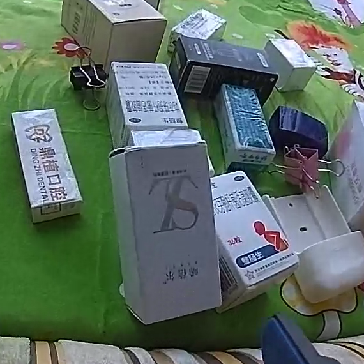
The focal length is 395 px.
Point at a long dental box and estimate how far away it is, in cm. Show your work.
Pixel: (48, 165)
Opposite edges: (21, 169), (69, 158)
Size in the image = sqrt((69 - 21)^2 + (169 - 158)^2) = 49 px
Physical size ≈ 3.0 cm
Distance = focal length * physical size / size in the image = 395 * 3.0 / 49 = 24.2 cm
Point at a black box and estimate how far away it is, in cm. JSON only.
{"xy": [223, 69], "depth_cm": 29.4}
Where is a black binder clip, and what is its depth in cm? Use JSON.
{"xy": [86, 79], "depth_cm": 28.6}
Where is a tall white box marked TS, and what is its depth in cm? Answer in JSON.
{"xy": [172, 226], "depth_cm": 18.2}
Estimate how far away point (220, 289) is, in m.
0.19
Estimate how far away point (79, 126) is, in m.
0.28
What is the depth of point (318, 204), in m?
0.27
